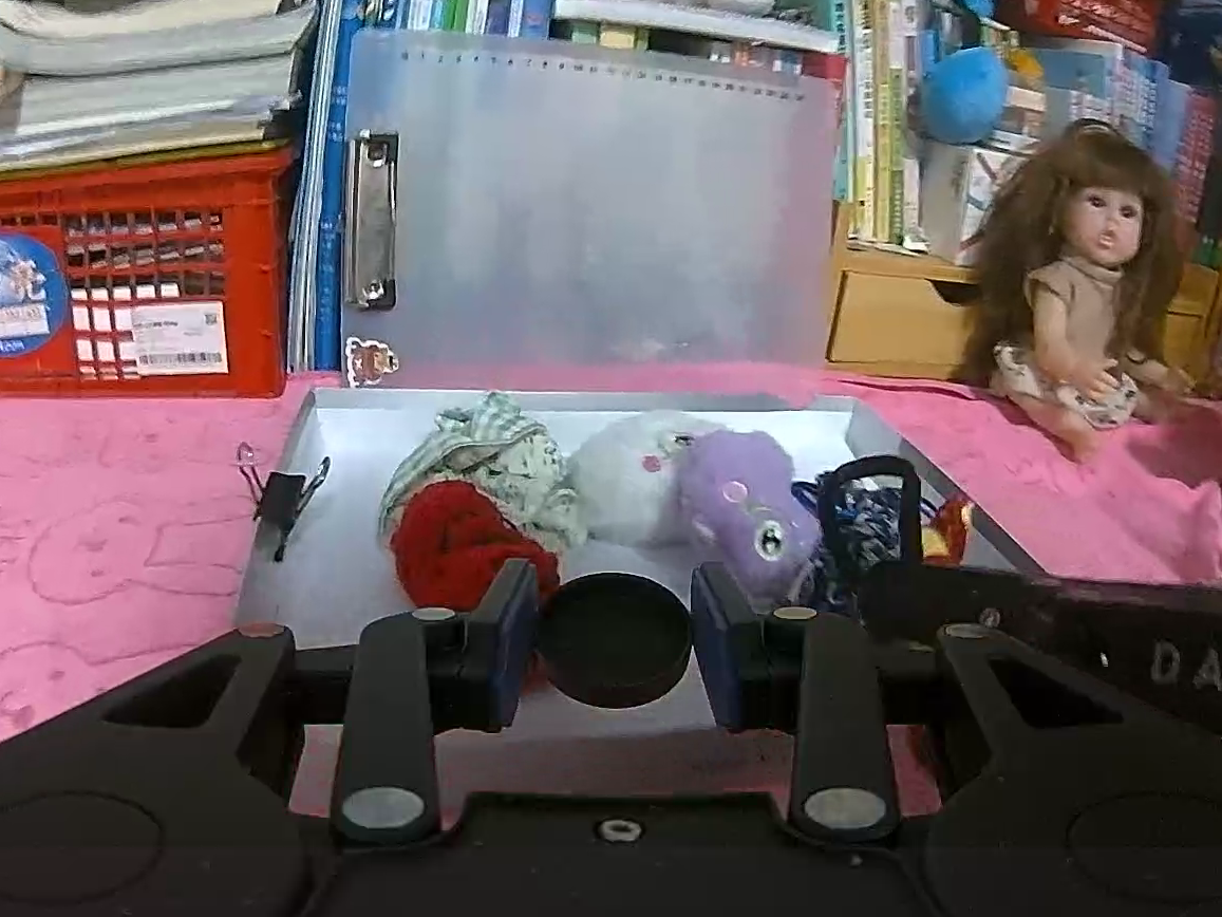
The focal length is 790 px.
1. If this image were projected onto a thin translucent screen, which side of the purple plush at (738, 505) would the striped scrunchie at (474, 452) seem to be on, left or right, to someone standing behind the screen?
Right.
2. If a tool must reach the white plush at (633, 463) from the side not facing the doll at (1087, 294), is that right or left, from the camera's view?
Left.
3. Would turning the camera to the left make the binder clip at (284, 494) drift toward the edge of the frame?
No.
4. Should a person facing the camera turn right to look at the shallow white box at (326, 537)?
Yes.
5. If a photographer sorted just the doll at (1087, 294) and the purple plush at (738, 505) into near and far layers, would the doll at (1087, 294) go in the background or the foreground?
The background.
